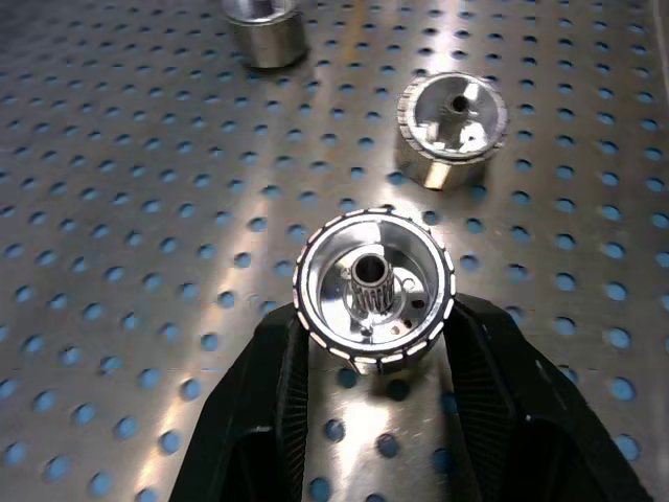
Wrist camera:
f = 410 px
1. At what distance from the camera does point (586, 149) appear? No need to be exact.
16cm
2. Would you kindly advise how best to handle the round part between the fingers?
Grip its outer sides gently and evenly.
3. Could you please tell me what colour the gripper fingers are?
The gripper fingers are black.
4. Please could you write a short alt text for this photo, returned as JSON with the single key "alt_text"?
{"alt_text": "A two-fingered gripper around a shiny, cup-shaped metal part with a central post, with two more cylindrical metal parts on a perforated metal surface."}
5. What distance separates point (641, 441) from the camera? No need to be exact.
11cm
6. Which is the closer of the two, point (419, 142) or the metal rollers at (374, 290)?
the metal rollers at (374, 290)
